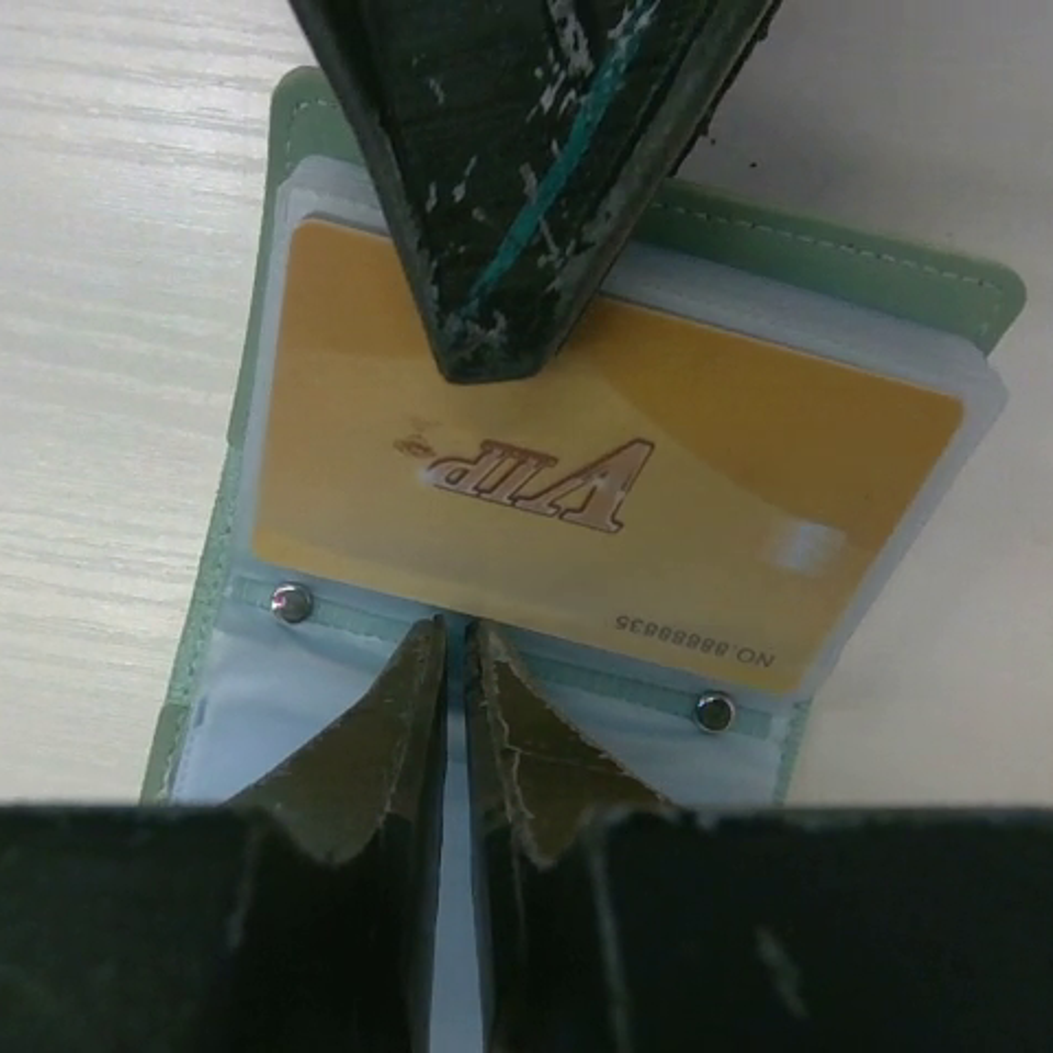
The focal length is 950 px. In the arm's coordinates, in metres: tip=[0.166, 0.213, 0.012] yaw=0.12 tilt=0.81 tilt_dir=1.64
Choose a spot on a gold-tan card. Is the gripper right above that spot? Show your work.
Gold-tan card: at (643, 505)
Where the gripper would land: (450, 628)
Error right in the image: about 0.026 m
Error up in the image: about 0.021 m
Image right, in the arm's axes = (cos(yaw), sin(yaw)) = (cos(0.12), sin(0.12)) = (0.993, 0.120)
Image up, in the arm's axes = (-sin(yaw), cos(yaw)) = (-0.120, 0.993)
Move = error right * image right + error up * image up = 0.026 * (0.993, 0.120) + 0.021 * (-0.120, 0.993) = (0.023, 0.024) m
Target = tip + move = (0.166, 0.213) + (0.023, 0.024) = (0.189, 0.237) m
Length of the move = sqrt(0.023^2 + 0.024^2) = 0.033 m
Lined up (within 0.02 m)? 0.033 >= 0.02, so no
